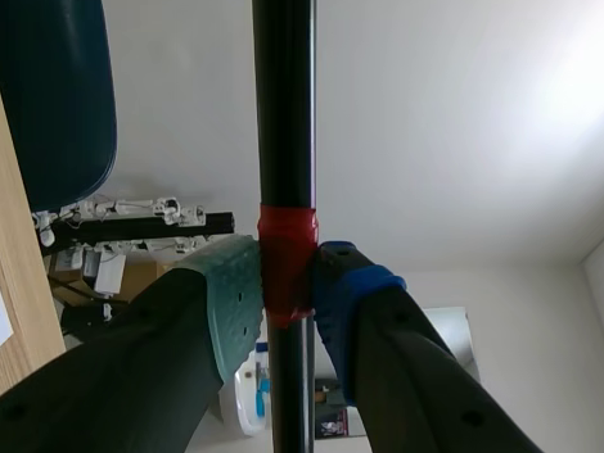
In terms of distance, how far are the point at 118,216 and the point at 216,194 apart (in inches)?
14.24

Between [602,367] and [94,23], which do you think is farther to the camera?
[602,367]

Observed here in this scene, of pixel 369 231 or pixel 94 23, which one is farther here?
pixel 369 231

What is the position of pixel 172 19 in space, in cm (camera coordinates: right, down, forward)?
(-32.2, -51.8, 129.3)

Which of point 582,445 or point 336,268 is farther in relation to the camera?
point 582,445

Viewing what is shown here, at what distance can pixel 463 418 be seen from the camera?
6.5cm

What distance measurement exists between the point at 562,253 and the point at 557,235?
0.772 ft

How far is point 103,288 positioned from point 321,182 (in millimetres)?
984

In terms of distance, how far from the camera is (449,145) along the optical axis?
1788mm

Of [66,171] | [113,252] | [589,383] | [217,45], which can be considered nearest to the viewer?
[66,171]

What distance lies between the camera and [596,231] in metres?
2.38

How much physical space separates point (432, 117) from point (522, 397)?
5.088 feet

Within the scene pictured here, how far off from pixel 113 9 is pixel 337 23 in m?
0.56

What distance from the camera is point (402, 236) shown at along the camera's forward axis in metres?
2.36

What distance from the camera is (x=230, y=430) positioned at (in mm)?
2331

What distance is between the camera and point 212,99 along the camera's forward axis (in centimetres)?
152.6

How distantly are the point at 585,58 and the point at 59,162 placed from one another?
148.0cm

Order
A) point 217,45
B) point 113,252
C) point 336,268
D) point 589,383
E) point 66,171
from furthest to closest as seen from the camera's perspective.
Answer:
point 589,383 → point 113,252 → point 217,45 → point 66,171 → point 336,268

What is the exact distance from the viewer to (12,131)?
1.876ft

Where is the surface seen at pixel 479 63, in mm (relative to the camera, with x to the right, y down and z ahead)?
(526, -482, 1464)

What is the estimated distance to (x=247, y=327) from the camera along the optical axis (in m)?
0.12

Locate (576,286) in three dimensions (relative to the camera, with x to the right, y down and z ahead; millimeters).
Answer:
(1513, 333, 2661)

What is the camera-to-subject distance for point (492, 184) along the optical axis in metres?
2.00
